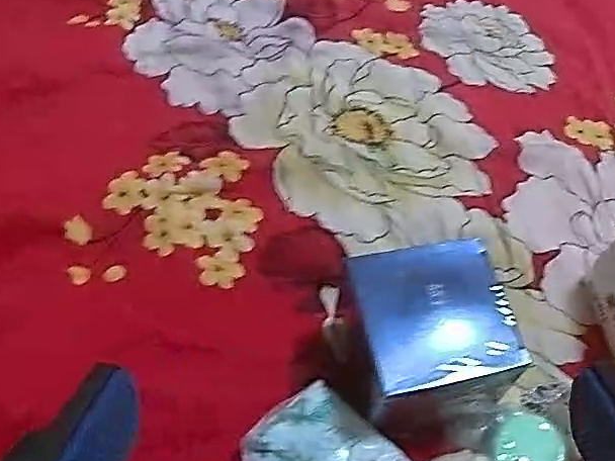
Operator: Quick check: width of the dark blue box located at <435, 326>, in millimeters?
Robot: 79 millimeters
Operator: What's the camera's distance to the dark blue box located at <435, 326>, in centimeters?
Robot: 28.6 centimeters
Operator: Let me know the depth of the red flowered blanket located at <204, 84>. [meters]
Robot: 0.437 meters
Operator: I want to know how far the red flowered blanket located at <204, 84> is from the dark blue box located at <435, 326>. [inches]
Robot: 10.1 inches
